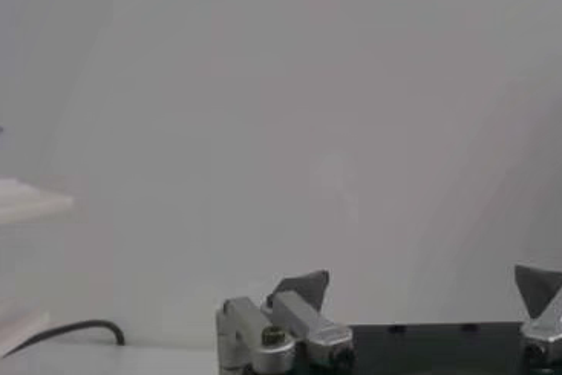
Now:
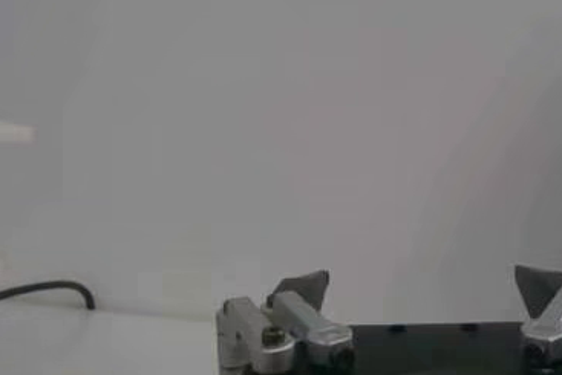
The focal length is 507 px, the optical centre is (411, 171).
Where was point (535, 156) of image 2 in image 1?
[535, 181]
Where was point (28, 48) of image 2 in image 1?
[57, 103]
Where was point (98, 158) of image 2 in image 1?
[123, 202]
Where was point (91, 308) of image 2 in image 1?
[121, 344]
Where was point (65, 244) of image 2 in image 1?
[94, 284]
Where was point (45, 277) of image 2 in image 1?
[76, 316]
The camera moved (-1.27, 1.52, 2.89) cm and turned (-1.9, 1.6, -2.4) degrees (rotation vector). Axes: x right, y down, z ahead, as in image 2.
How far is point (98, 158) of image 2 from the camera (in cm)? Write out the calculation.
Match in image 1: (123, 202)
Lens distortion: small
Corrected for the turn = (123, 202) rotated by (1.9, -1.6, 2.4) degrees = (104, 173)
Parallax in y = 173 - 158 = 15 px
Pixels from centre = 173 - 171 = 2 px
Depth = (focal length * move down - pixels from centre * move ahead) / parallax = (507 * 1.52 - 2 * 2.89) / 15 = (770.64 - 5.78) / 15 = 764.86 / 15 = 51.0 cm
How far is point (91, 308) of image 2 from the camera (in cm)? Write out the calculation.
Match in image 1: (121, 344)
Lens distortion: small
Corrected for the turn = (121, 344) rotated by (1.9, -1.6, 2.4) degrees = (98, 316)
Parallax in y = 316 - 308 = 8 px, too small to triangulate
Depth ≈ 49.7 cm
